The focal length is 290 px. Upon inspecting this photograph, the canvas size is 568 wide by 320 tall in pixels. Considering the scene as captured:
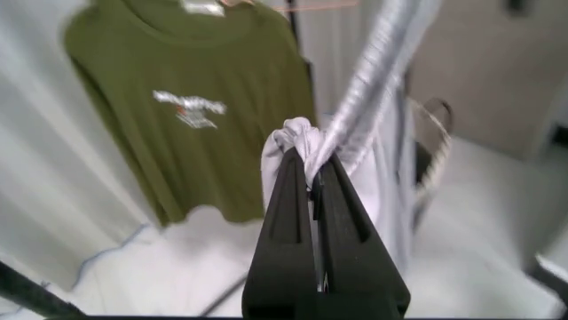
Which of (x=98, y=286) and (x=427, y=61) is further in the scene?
(x=427, y=61)

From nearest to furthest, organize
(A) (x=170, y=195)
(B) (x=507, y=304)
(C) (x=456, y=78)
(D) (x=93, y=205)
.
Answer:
(A) (x=170, y=195) < (B) (x=507, y=304) < (D) (x=93, y=205) < (C) (x=456, y=78)

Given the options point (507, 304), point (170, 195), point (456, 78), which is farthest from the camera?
point (456, 78)

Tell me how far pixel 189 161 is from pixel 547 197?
4.612 ft

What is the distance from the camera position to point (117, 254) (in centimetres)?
130.7

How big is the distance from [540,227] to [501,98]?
1.876ft

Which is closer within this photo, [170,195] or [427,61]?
[170,195]

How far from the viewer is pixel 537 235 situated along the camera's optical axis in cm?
106.3

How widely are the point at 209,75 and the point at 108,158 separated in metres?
0.82

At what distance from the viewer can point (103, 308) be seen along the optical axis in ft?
3.70

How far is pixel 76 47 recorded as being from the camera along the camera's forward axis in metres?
0.50

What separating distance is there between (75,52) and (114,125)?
162mm

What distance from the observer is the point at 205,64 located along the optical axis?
495 mm

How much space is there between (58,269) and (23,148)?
1.757ft

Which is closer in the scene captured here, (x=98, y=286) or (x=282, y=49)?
(x=282, y=49)

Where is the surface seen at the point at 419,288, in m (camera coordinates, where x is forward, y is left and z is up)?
(0.999, -0.476, -0.443)

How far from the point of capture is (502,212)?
1155mm

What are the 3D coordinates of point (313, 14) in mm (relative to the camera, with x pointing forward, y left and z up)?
(1346, -145, 685)

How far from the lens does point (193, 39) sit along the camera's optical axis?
46.1 centimetres

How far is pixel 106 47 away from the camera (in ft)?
1.62

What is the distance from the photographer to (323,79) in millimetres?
1601

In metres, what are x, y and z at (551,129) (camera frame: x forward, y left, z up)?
(1.223, -1.149, 0.136)

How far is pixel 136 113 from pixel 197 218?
0.88m
